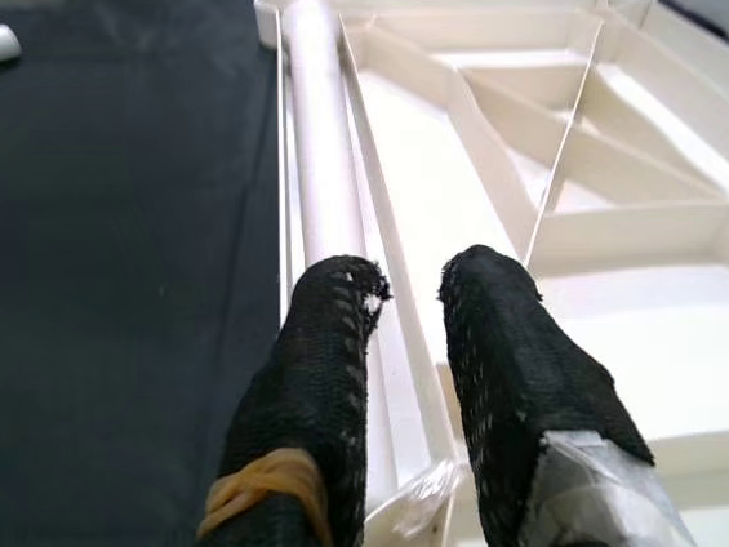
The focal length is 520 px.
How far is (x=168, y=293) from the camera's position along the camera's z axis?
0.775 feet

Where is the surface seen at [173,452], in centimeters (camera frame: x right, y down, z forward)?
(-6.6, 6.2, 18.2)

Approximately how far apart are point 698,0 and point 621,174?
404 mm

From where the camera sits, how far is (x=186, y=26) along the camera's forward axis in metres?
0.465

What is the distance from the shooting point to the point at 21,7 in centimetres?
48.9

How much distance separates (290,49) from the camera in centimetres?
33.1

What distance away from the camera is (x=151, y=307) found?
23.0 centimetres

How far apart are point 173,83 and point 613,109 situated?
1.007ft

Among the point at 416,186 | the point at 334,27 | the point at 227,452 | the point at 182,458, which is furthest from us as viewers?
the point at 334,27

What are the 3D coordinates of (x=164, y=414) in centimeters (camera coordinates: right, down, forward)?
(-7.3, 5.2, 19.2)

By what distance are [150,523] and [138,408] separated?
0.044 metres

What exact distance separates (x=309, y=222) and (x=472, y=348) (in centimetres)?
15.4

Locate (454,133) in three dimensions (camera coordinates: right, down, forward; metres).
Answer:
(0.052, -0.080, 0.296)

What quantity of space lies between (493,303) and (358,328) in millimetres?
20

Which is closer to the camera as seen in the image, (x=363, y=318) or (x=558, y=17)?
(x=363, y=318)

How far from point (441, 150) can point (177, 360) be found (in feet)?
0.563

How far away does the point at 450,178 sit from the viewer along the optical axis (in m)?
0.264

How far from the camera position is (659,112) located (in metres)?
0.319

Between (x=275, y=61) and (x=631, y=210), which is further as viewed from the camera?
(x=275, y=61)

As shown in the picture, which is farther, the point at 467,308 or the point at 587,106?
the point at 587,106

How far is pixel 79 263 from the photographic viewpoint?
0.249m

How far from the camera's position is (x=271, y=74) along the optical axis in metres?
0.399

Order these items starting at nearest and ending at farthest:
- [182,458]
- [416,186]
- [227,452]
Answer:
1. [227,452]
2. [182,458]
3. [416,186]
